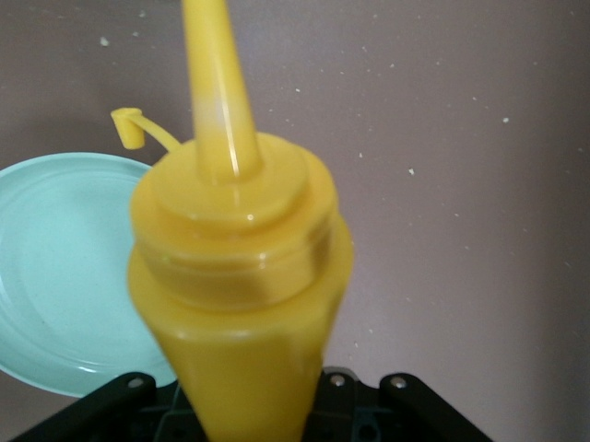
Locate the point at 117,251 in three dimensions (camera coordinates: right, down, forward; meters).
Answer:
(-0.136, 0.022, 0.268)

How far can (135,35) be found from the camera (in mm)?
227

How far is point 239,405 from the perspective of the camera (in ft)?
0.243

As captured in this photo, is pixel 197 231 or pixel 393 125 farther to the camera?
pixel 393 125

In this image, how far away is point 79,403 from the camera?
0.320ft

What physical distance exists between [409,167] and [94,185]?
0.238 m

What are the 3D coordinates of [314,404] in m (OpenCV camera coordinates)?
(0.005, 0.051, 0.100)

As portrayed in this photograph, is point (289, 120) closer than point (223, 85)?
No

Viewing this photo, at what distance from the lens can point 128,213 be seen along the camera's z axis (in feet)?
0.843

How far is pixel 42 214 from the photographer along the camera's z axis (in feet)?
0.813

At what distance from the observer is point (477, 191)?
12.27 inches

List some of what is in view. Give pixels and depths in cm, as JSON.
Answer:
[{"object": "mint green plate", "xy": [55, 267], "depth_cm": 26.4}, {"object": "yellow squeeze bottle", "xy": [240, 276], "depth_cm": 7.4}]

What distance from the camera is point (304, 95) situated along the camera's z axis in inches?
10.18

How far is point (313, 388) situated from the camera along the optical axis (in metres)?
0.104

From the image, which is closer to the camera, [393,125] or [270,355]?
[270,355]

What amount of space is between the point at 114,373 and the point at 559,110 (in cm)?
43.3

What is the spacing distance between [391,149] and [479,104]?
0.080 meters

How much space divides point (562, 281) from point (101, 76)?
1.487ft
